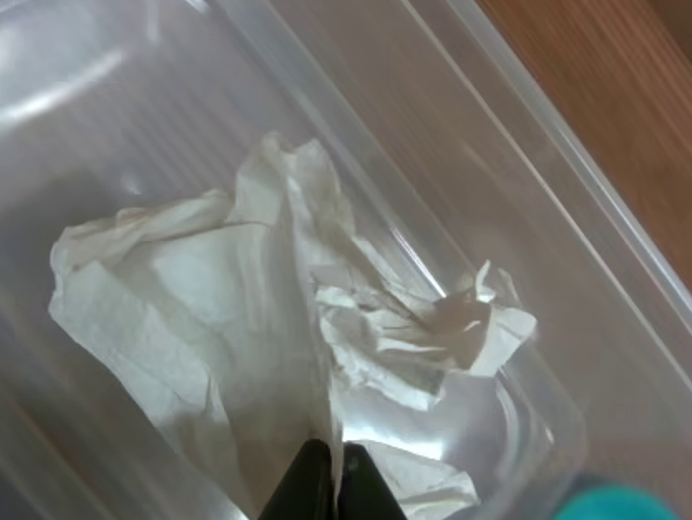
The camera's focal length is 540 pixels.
the spot at pixel (x=243, y=155) distance from viewpoint - 237 millimetres
the spot at pixel (x=29, y=22) distance from viewpoint - 219 millimetres
the spot at pixel (x=2, y=359) distance from viewpoint - 193 millimetres
the spot at pixel (x=241, y=14) distance from viewpoint - 248 millimetres
the spot at pixel (x=639, y=377) distance from viewpoint - 280 millimetres
